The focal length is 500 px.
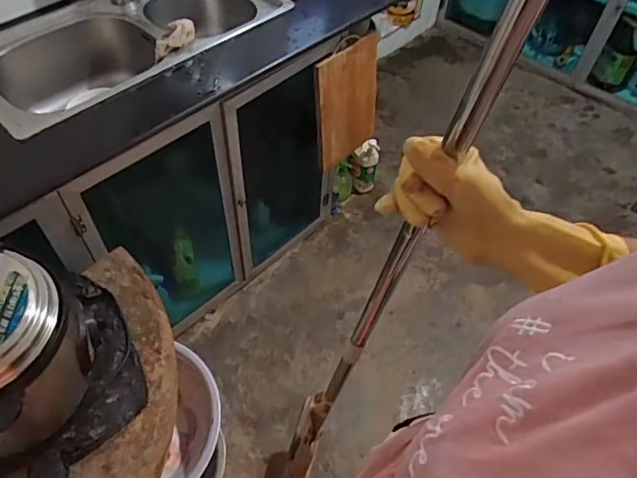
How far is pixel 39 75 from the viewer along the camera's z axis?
53.15 inches

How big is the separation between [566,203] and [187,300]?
1.500 metres

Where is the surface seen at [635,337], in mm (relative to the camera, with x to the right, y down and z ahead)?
(149, 46, 251)

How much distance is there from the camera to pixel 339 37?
1.242 m

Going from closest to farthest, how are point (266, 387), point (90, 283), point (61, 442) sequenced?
point (61, 442) → point (90, 283) → point (266, 387)

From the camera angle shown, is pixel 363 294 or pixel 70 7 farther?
pixel 363 294

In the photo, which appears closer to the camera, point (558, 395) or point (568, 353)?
point (558, 395)

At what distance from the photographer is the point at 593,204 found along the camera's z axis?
2.056m

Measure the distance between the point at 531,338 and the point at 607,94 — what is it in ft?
8.696

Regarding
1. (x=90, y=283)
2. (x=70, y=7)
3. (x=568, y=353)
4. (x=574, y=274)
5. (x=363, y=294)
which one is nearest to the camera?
(x=568, y=353)

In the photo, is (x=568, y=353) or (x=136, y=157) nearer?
(x=568, y=353)

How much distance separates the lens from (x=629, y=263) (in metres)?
0.302

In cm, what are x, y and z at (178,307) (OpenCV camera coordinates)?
(-42.8, 21.0, 150.8)

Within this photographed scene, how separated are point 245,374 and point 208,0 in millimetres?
1145

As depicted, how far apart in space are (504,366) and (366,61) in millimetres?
1226

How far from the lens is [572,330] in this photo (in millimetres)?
286

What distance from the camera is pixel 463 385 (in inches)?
12.54

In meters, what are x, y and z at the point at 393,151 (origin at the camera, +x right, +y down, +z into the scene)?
(0.317, -0.373, 2.181)

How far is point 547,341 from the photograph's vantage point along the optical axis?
29.3 cm

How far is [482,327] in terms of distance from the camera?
167.6 cm

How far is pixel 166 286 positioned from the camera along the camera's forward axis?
1441 mm

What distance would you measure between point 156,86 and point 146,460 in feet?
2.637

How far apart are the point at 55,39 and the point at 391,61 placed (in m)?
1.790
